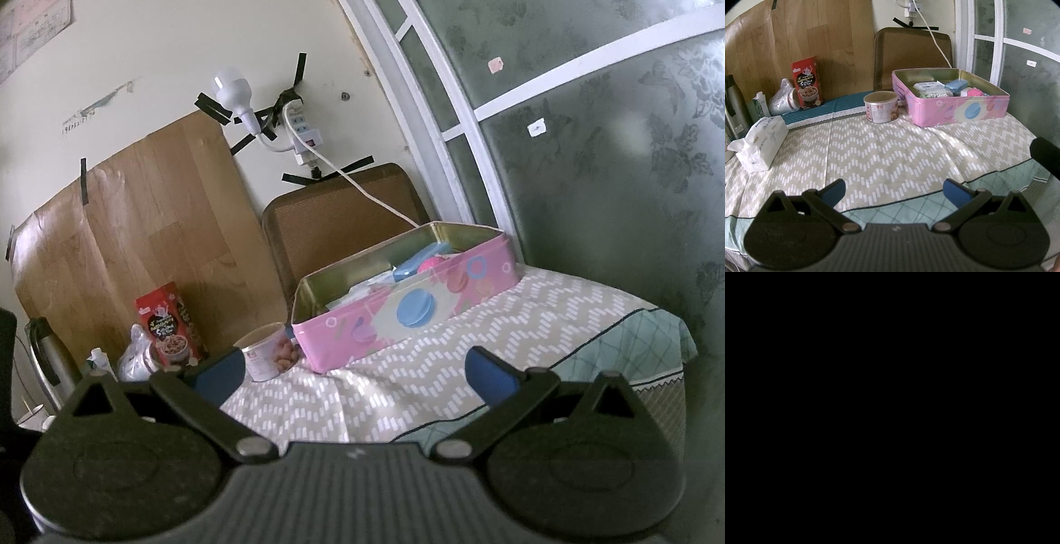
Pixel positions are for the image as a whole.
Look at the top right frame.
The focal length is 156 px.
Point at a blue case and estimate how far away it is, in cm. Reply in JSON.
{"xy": [956, 85], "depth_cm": 48.1}
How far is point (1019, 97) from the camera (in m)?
0.408
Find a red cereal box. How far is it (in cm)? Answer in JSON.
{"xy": [807, 83], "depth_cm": 44.3}
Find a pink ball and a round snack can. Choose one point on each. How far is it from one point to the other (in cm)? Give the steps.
Pink ball: pixel (975, 92), depth ≈ 36.8 cm
Round snack can: pixel (881, 108), depth ≈ 34.0 cm
Difference across the image ≈ 25.5 cm
Depth difference = 36.8 − 34.0 = 2.8 cm
Distance = √(difference across the image² + depth difference²) = √(25.5² + 2.8²) = 25.7 cm
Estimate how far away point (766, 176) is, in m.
0.232
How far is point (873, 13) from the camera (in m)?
0.453
